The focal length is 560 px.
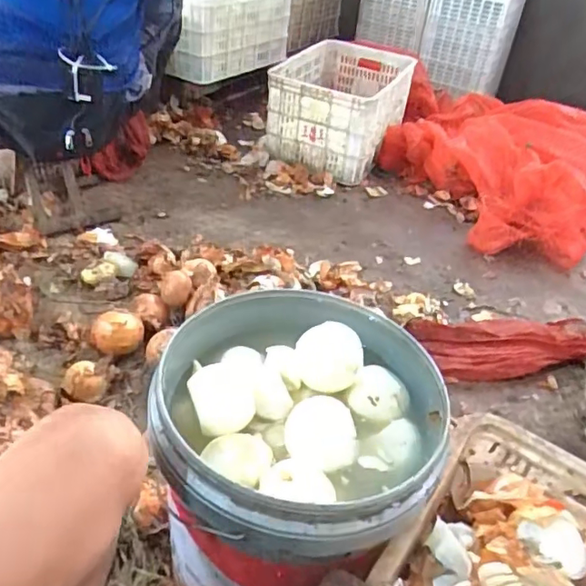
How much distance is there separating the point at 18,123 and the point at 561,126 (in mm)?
1448

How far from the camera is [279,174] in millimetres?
1665

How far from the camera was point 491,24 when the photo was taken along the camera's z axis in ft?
6.49

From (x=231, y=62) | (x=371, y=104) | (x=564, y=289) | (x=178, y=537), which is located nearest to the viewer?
(x=178, y=537)

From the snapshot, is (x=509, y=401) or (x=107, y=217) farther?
(x=107, y=217)

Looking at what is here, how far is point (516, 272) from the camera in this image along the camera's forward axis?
1.41 m

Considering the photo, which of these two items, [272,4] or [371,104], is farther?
[272,4]

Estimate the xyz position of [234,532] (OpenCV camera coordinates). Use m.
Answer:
(-0.050, 0.207, 0.493)

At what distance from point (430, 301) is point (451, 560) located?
0.73 meters

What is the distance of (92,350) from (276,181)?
2.618 ft

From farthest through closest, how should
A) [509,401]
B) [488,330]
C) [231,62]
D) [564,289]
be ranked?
[231,62] > [564,289] > [488,330] > [509,401]

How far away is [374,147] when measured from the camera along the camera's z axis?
1.71 m

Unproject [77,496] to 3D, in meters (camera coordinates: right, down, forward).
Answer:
(-0.157, 0.148, 0.416)

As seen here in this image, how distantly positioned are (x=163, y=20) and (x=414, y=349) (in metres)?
1.01

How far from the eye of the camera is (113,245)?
4.242 ft

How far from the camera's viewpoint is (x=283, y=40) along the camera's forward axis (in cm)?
210.9

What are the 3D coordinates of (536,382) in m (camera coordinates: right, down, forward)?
(0.484, 0.176, 1.113)

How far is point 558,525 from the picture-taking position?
0.57m

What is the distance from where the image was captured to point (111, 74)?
115.6 centimetres

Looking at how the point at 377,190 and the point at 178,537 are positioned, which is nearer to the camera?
the point at 178,537

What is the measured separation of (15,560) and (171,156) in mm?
1508

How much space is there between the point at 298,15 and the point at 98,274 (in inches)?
63.36

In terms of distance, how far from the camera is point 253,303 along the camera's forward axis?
27.12 inches
